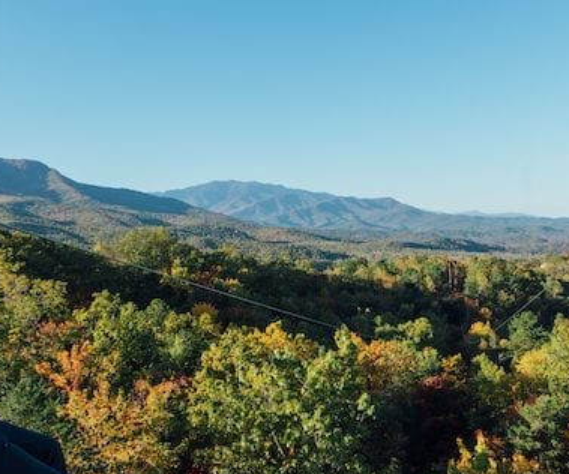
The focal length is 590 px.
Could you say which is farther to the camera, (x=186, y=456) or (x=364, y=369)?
(x=364, y=369)

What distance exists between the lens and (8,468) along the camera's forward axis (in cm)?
439

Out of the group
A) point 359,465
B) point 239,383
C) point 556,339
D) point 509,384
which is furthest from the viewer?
point 556,339

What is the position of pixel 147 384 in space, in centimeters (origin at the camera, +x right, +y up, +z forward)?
(-686, -763, 3121)

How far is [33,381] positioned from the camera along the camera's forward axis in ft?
76.6

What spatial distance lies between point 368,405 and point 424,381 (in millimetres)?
13583

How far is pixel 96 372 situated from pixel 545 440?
23.2 meters

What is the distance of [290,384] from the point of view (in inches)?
1032

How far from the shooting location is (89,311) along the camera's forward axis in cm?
4321

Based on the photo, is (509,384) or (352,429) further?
(509,384)

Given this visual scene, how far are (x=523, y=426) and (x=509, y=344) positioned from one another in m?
29.5

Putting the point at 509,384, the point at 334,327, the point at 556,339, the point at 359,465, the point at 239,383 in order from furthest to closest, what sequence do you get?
1. the point at 334,327
2. the point at 556,339
3. the point at 509,384
4. the point at 239,383
5. the point at 359,465

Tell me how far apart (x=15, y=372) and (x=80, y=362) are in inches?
111

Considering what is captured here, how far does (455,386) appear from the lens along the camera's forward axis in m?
40.0

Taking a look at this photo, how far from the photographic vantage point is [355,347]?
41.0 metres

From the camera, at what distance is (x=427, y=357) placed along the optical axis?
4006cm

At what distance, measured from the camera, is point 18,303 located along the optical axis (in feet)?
110

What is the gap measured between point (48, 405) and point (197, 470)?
7.91 metres

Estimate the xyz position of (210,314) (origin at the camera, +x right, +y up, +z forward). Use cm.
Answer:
(-682, -751, 5785)

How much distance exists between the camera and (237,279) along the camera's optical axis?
73.6 metres

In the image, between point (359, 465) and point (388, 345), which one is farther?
point (388, 345)

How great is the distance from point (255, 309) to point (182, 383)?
106 ft

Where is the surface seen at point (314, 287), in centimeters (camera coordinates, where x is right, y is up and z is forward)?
(439, -684, 7919)
